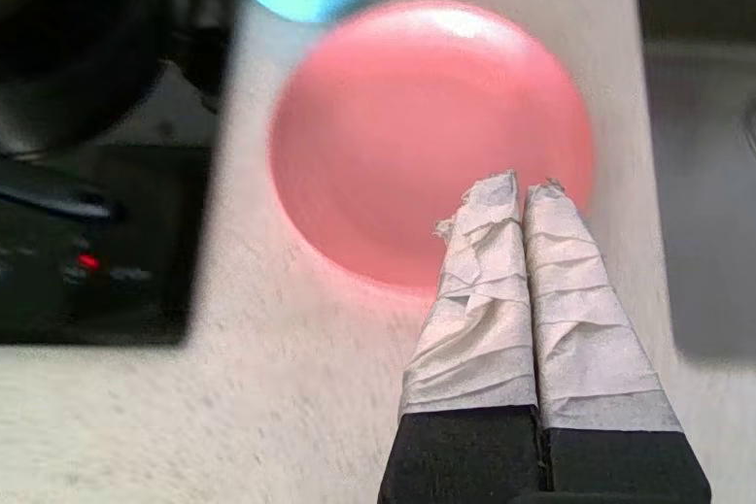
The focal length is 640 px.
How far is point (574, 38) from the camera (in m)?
0.444
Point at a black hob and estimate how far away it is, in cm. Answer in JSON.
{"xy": [21, 137], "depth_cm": 39.1}
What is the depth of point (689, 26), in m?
0.700
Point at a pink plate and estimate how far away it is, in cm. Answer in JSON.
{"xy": [432, 101], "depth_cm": 41.3}
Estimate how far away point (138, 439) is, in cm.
33.4
